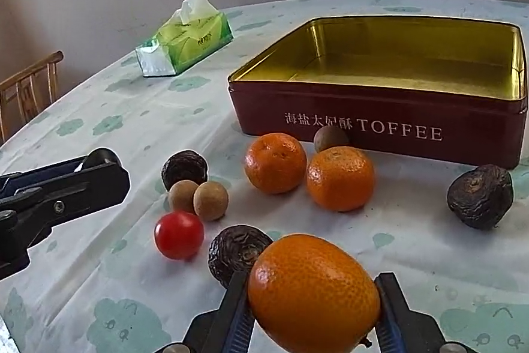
**Starting your eye at the orange mandarin at 313,297 in the image and moving it to the wooden chair at 25,93, does your gaze move right or left?**
left

**If both were identical tools, which would look larger to this wrist camera, the wooden chair at 25,93 or the orange mandarin at 313,297?**
the orange mandarin

**Going from the top of the image toward the bottom, which do you get to later: the wooden chair at 25,93 or the orange mandarin at 313,297?**
the orange mandarin

**Compared with the orange mandarin at 313,297, does the wooden chair at 25,93 have more room between it and the photo's top edge?**
no

**Of the orange mandarin at 313,297 or the wooden chair at 25,93, which would a left-moving sweep hit last?**
the wooden chair

**Would the wooden chair at 25,93 need a longer hook than the orange mandarin at 313,297 to pull it in to the camera?**
yes

